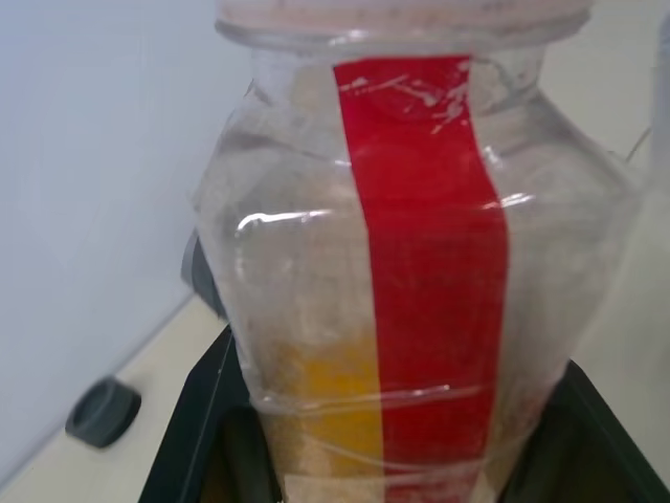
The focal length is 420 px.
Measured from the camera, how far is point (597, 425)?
6.2 centimetres

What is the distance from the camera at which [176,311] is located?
51.2 cm

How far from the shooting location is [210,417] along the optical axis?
58mm

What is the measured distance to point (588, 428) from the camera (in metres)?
0.062

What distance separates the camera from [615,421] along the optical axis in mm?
63

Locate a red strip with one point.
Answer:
(434,263)

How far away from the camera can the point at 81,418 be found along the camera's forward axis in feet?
1.335

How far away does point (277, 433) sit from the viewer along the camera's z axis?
64mm
